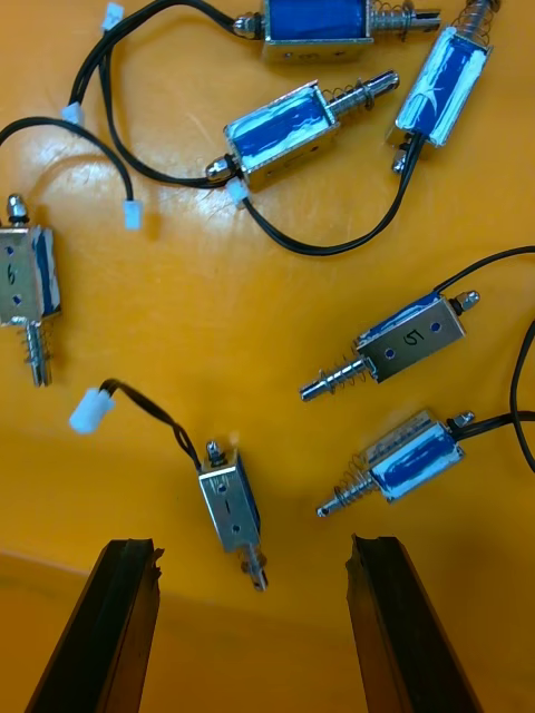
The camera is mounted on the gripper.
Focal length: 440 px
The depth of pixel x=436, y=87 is 0.120 m.
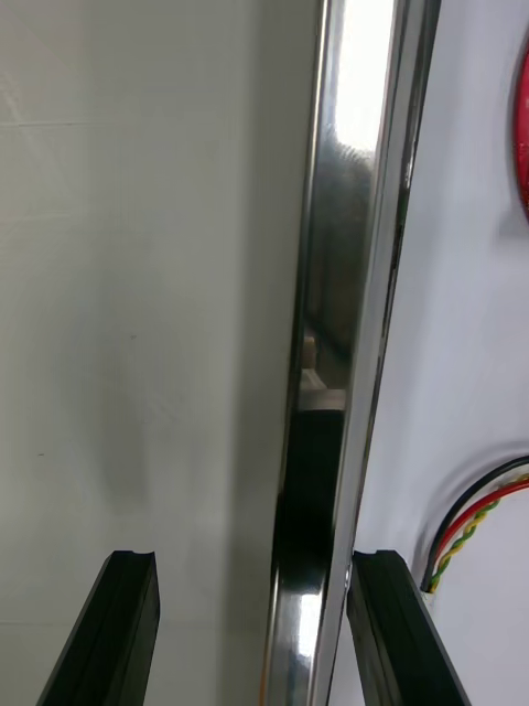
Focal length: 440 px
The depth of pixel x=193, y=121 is 0.089 m.
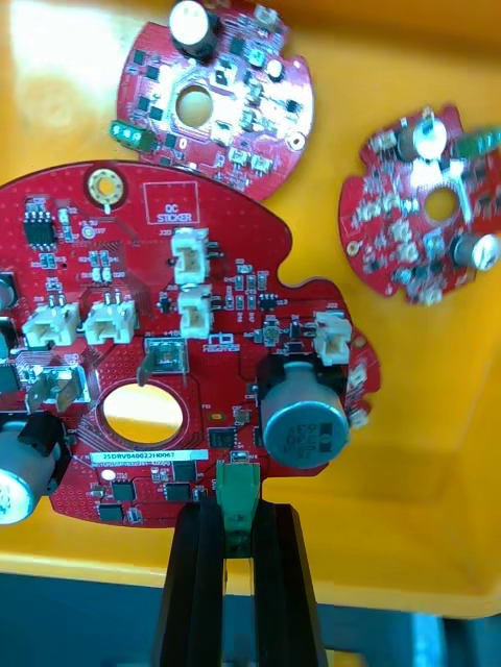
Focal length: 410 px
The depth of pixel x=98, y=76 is 0.189 m.
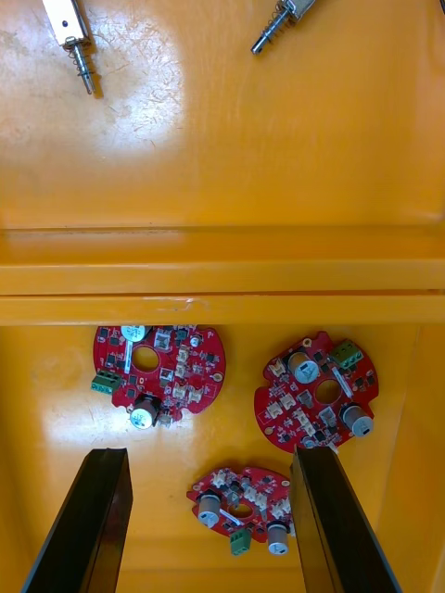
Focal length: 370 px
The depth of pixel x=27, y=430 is 0.274 m.
